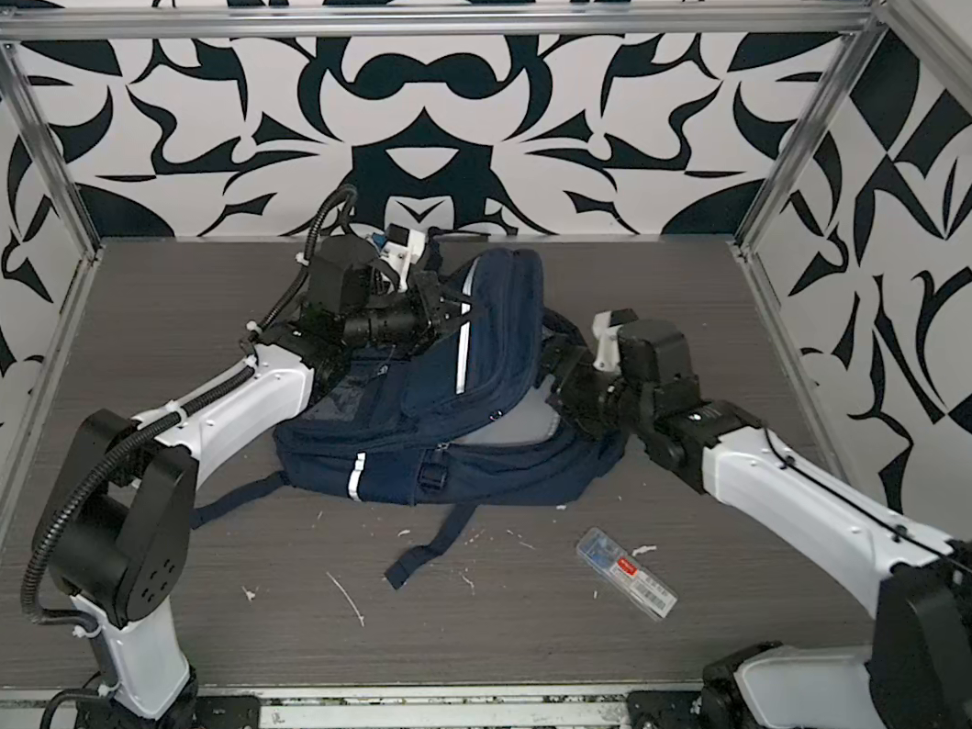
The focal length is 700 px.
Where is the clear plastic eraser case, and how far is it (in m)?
(596, 546), 0.879 m
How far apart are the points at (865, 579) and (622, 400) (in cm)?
28.1
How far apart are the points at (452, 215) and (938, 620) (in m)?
0.934
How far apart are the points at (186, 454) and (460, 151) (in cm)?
80.4
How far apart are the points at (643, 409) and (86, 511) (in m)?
0.499
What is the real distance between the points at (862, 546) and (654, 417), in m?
0.215
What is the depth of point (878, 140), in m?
0.969
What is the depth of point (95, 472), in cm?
44.2
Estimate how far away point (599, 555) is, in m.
0.873
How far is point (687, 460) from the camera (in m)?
0.633
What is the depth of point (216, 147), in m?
1.148
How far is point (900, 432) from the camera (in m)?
0.919
